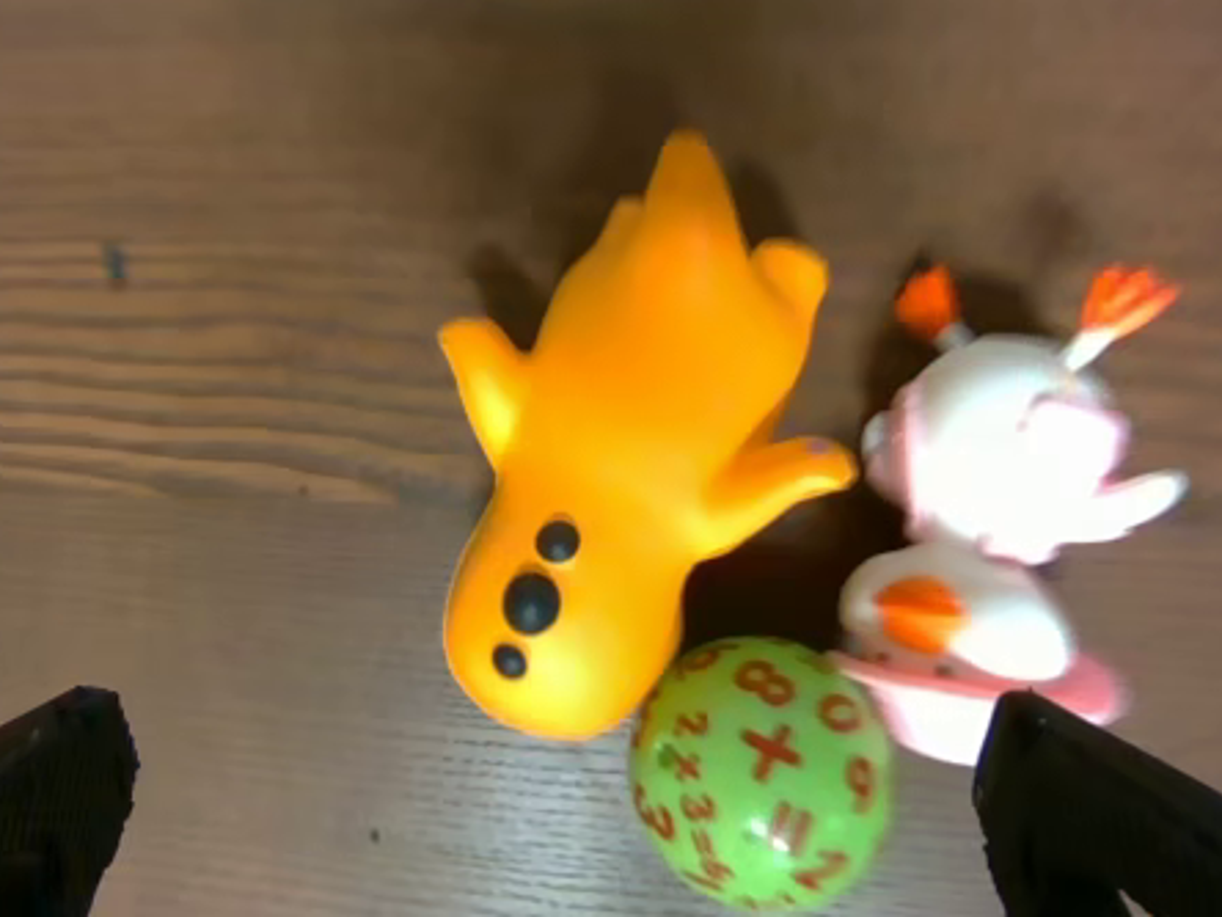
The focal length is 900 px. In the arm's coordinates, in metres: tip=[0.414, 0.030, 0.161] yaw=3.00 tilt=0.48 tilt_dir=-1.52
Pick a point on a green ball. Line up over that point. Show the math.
Green ball: at (760, 750)
Spot straight below the gripper: (579, 583)
Gap right in the image ≈ 0.041 m
Gap up in the image ≈ -0.038 m
Image right, in the arm's axes = (cos(yaw), sin(yaw)) = (cos(3.00), sin(3.00)) = (-0.990, 0.141)
Image up, in the arm's axes = (-sin(yaw), cos(yaw)) = (-0.141, -0.990)
Move = gap right × image right + gap up × image up = 0.041 × (-0.990, 0.141) + (-0.038) × (-0.141, -0.990) = (-0.035, 0.043) m
New position = tip + move = (0.414, 0.030) + (-0.035, 0.043) = (0.379, 0.073) m
Length of the move = √((-0.035)² + 0.043²) = 0.055 m
Lined up before the move (within 0.02 m)? 0.055 ≥ 0.02, so no
